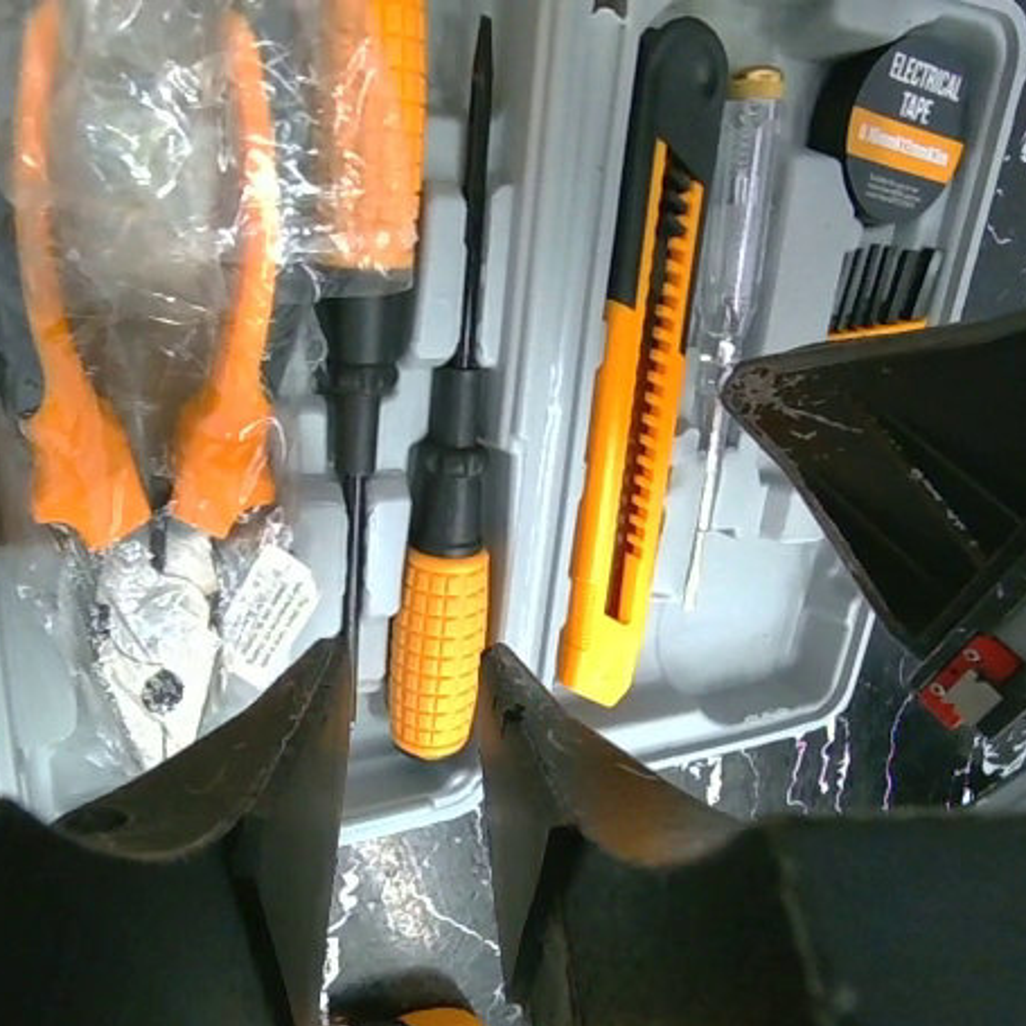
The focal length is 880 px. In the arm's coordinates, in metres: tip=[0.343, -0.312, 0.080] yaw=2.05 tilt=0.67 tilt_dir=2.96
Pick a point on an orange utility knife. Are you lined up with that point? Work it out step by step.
Orange utility knife: at (682, 77)
Where the gripper would land if lowered straight down: (318, 569)
Error right in the image ≈ 0.079 m
Error up in the image ≈ 0.100 m
Image right, in the arm's axes = (cos(yaw), sin(yaw)) = (cos(2.05), sin(2.05)) = (-0.461, 0.887)
Image up, in the arm's axes = (-sin(yaw), cos(yaw)) = (-0.887, -0.461)
Move = error right × image right + error up × image up = 0.079 × (-0.461, 0.887) + 0.100 × (-0.887, -0.461) = (-0.125, 0.024) m
New position = tip + move = (0.343, -0.312) + (-0.125, 0.024) = (0.218, -0.288) m
Distance to move = √((-0.125)² + 0.024²) = 0.127 m
Lined up (within 0.02 m)? 0.127 ≥ 0.02, so no
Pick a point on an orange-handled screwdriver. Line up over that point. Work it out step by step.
Orange-handled screwdriver: at (443, 625)
Where the gripper would land if lowered straight down: (318, 569)
Error right in the image ≈ 0.029 m
Error up in the image ≈ -0.016 m
Image right, in the arm's axes = (cos(yaw), sin(yaw)) = (cos(2.05), sin(2.05)) = (-0.461, 0.887)
Image up, in the arm's axes = (-sin(yaw), cos(yaw)) = (-0.887, -0.461)
Move = error right × image right + error up × image up = 0.029 × (-0.461, 0.887) + (-0.016) × (-0.887, -0.461) = (0.001, 0.033) m
New position = tip + move = (0.343, -0.312) + (0.001, 0.033) = (0.344, -0.279) m
Distance to move = √(0.001² + 0.033²) = 0.033 m
Lined up already (within 0.02 m)? 0.033 ≥ 0.02, so no
